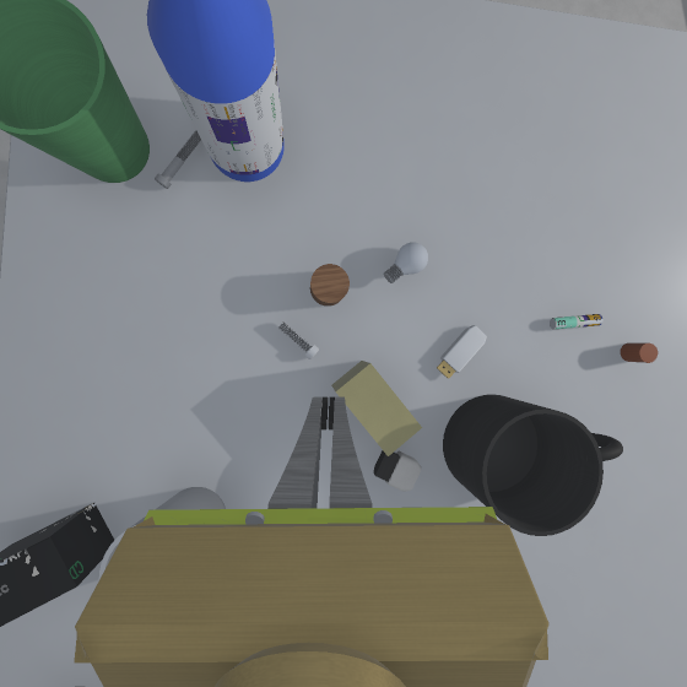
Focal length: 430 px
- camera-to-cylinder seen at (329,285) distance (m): 0.331
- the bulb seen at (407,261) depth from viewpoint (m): 0.345
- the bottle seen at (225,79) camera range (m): 0.219
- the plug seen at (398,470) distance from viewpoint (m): 0.351
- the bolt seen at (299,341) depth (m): 0.352
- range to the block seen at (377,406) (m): 0.318
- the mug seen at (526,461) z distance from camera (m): 0.376
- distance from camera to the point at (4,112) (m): 0.265
